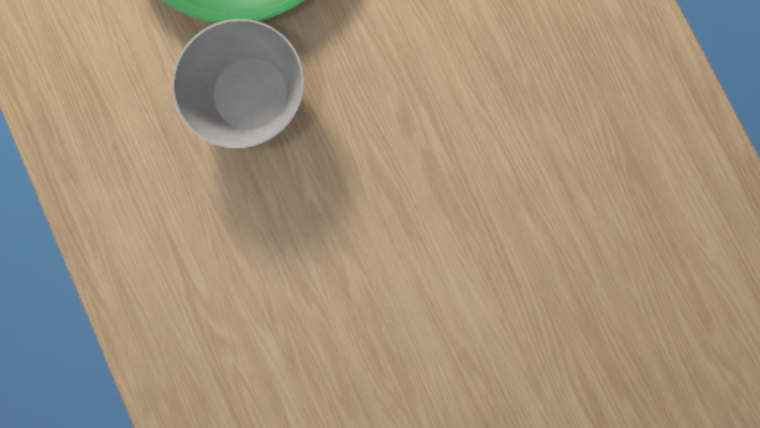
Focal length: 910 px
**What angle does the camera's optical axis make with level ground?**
86°

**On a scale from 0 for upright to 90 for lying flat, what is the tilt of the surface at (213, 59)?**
26°

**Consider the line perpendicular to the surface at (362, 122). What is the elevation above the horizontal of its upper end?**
90°

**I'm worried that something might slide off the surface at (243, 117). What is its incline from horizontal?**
0°

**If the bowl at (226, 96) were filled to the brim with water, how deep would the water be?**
2.7 inches

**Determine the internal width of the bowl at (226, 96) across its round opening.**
5.5 inches

